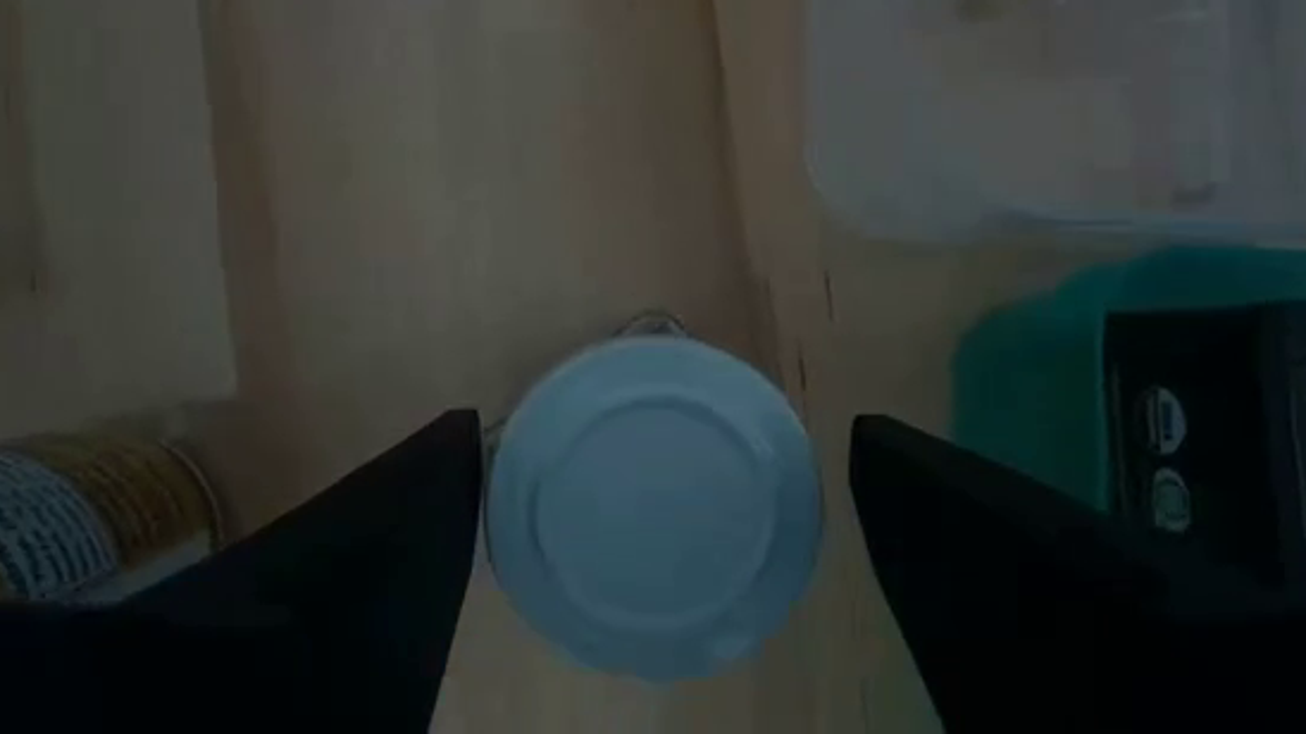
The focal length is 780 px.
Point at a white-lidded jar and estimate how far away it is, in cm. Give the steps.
Location: (654, 508)
Endpoints: (653, 334), (653, 680)
Size in the image = 680 - 334 = 346 px
True size ≈ 4.2 cm
Depth = focal length * true size / size in the image = 780 * 4.2 / 346 = 9.5 cm
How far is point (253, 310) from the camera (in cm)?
20.4
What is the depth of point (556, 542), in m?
0.093
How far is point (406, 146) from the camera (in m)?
0.209
